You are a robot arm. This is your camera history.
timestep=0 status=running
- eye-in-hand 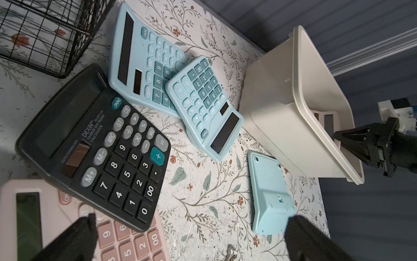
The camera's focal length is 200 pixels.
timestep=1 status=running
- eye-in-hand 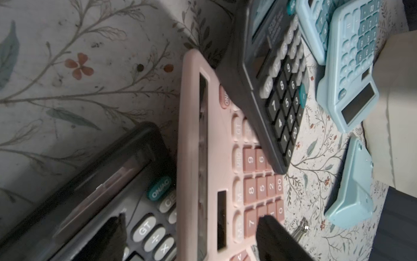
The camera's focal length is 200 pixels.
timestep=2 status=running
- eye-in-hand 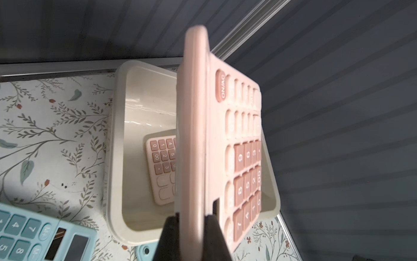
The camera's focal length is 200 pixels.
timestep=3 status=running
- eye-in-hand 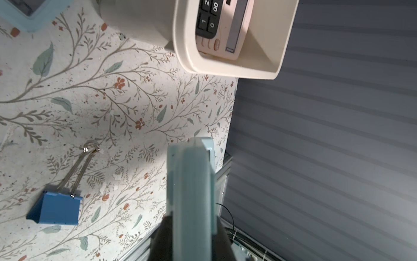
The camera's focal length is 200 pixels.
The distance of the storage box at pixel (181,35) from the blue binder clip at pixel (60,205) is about 9.1 inches.
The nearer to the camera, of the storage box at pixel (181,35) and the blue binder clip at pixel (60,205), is the storage box.
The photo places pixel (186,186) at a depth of 2.9 inches.
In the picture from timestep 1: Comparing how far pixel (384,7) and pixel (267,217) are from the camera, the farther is pixel (384,7).
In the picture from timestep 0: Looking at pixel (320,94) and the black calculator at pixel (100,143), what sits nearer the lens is the black calculator at pixel (100,143).
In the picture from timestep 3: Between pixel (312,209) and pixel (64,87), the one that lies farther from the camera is pixel (312,209).
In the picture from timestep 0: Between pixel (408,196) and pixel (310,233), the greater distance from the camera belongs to pixel (408,196).
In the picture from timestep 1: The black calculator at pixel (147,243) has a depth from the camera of 5.3 inches.
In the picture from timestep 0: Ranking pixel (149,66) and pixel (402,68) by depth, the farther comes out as pixel (402,68).
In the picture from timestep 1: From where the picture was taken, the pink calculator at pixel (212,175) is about 4.8 inches away.
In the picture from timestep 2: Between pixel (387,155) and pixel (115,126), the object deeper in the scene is pixel (387,155).
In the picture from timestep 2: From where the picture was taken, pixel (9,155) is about 10.0 inches away.
